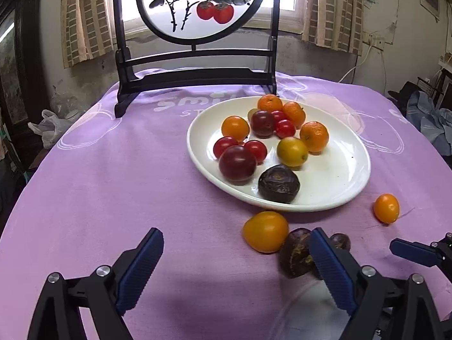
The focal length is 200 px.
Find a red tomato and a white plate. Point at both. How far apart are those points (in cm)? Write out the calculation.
Red tomato: at (257, 147), depth: about 23.4 cm
White plate: at (331, 176), depth: about 23.7 cm
Offset in the image plane: about 10.6 cm
Depth offset = 23.7 - 23.4 = 0.3 cm
Distance = sqrt(offset in the image plane^2 + depth offset^2) = sqrt(10.6^2 + 0.3^2) = 10.6 cm
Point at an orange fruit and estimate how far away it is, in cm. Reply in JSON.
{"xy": [314, 134], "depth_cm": 24.9}
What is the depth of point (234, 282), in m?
0.153
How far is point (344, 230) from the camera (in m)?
0.188
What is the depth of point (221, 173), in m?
0.213
